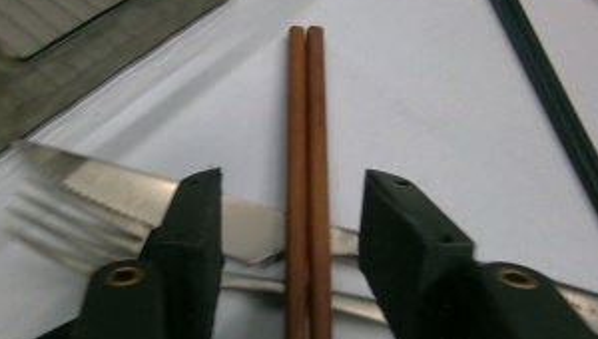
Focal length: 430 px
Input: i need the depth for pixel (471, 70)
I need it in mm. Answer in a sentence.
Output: Measured from the camera, pixel (471, 70) is 216 mm away.
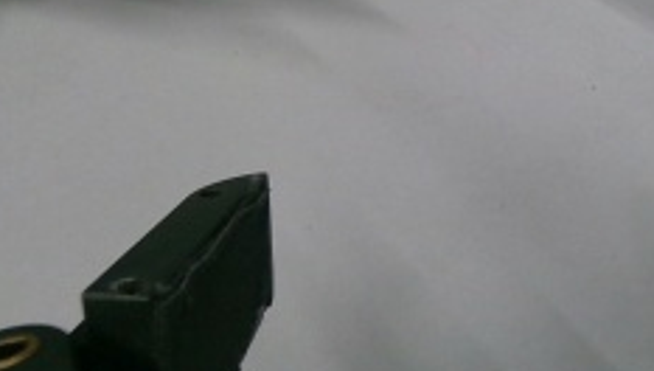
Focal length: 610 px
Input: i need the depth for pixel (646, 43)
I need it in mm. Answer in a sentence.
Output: Measured from the camera, pixel (646, 43) is 166 mm away.
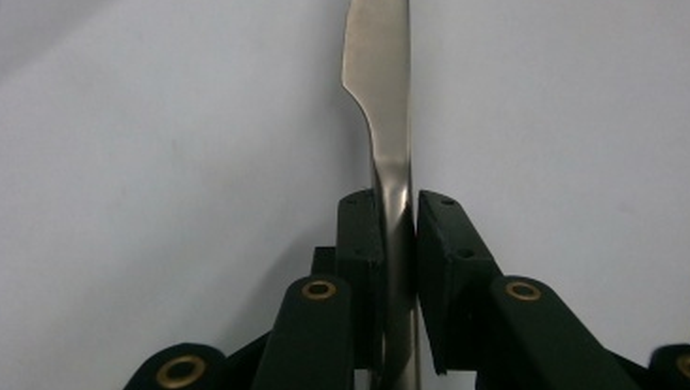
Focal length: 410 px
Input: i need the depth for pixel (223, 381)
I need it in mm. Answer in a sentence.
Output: Measured from the camera, pixel (223, 381) is 57 mm away.
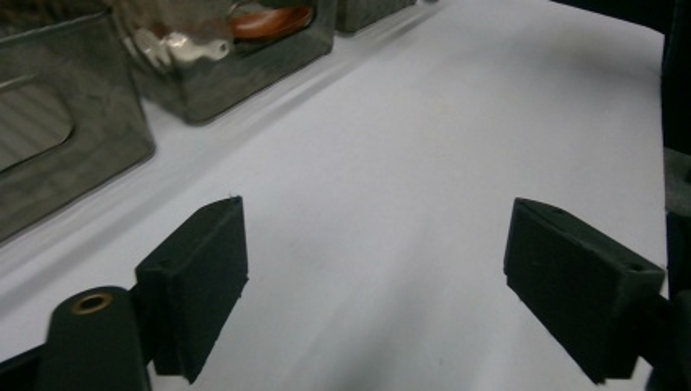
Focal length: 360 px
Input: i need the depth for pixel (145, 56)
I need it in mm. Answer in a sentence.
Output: Measured from the camera, pixel (145, 56) is 196 mm away.
